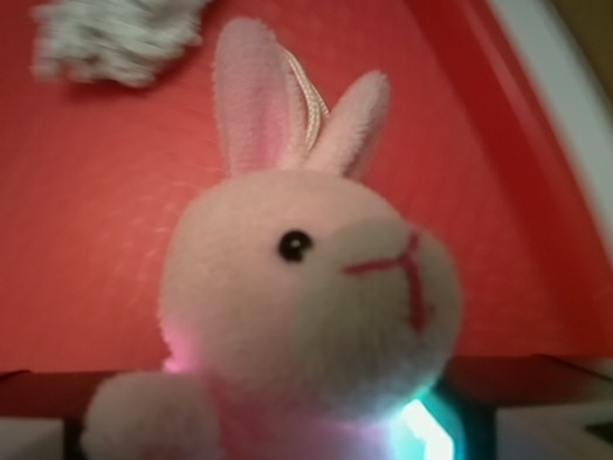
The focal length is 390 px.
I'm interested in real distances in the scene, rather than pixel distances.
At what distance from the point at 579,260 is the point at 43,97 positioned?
0.634 ft

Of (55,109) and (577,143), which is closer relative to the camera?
(55,109)

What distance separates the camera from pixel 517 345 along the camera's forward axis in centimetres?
13.6

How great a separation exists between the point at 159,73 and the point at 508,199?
0.426 feet

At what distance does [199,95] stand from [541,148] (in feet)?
0.38

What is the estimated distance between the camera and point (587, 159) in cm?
15.2

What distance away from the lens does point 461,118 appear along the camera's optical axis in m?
0.14

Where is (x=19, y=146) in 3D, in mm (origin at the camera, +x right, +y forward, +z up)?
(-101, 125, 30)

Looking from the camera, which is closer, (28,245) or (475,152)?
(28,245)

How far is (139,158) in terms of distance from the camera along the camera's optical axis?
0.13 metres

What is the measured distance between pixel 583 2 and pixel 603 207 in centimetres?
8.5

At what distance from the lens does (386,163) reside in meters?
0.14

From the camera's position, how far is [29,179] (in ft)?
0.41

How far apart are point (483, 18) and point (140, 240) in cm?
13.6

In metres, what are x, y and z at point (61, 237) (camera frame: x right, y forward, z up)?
(-0.084, 0.123, -0.002)

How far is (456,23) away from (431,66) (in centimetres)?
1.5

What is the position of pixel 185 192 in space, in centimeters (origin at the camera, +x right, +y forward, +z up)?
(-4.1, 12.9, 1.3)

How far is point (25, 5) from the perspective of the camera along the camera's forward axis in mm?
131

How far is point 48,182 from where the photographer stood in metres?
0.12

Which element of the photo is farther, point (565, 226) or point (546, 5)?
point (546, 5)

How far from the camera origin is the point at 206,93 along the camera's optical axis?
134mm
